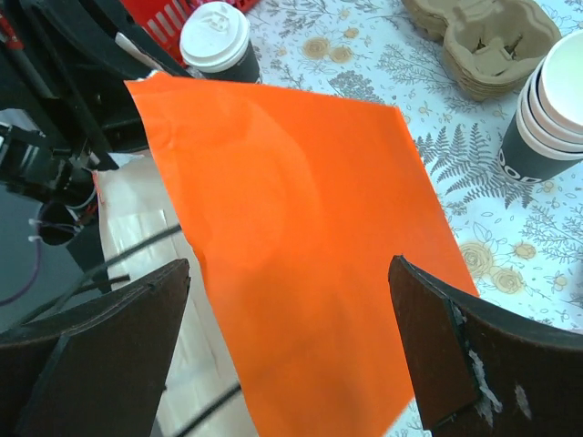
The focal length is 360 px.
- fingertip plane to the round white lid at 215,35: 14.2 in.
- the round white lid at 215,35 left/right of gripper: Left.
